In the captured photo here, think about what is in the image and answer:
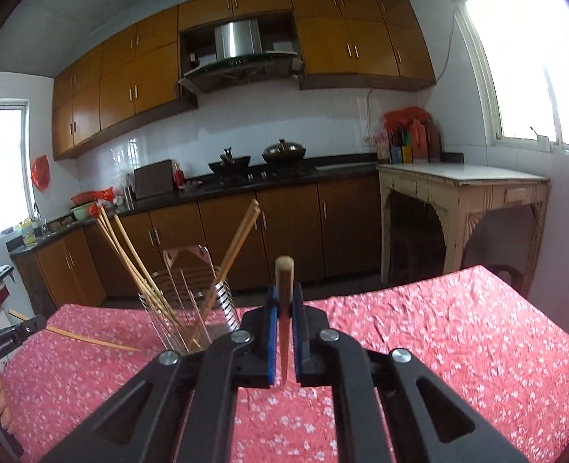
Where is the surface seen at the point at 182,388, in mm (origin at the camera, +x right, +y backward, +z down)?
(-34, -60, 52)

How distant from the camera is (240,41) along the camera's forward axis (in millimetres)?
1296

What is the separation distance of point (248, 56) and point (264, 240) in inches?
49.62

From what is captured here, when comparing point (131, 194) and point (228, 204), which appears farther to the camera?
point (131, 194)

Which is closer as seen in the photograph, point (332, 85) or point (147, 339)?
point (147, 339)

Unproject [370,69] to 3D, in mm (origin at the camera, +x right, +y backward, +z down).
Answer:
(633, -1333, -1188)

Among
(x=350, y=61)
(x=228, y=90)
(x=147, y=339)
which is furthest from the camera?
(x=228, y=90)

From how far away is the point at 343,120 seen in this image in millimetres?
1794

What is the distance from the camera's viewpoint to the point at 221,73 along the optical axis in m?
1.332

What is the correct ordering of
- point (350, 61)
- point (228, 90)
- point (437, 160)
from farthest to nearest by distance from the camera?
point (228, 90) > point (437, 160) > point (350, 61)

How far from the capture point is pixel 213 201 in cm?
141.0

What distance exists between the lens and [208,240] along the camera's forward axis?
148.6 centimetres

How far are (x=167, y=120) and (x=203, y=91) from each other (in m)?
0.421

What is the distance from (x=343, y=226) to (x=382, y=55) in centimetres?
137.4

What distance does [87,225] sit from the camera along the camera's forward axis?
1.425 metres

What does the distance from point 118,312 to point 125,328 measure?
0.088 m

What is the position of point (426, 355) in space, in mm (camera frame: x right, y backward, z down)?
(212, -267, 185)

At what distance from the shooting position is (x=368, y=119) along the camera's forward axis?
5.864ft

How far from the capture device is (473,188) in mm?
598

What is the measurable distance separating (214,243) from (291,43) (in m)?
1.808

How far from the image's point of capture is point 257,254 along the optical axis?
1.530 m

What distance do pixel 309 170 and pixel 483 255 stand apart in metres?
1.430

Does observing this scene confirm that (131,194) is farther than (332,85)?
Yes
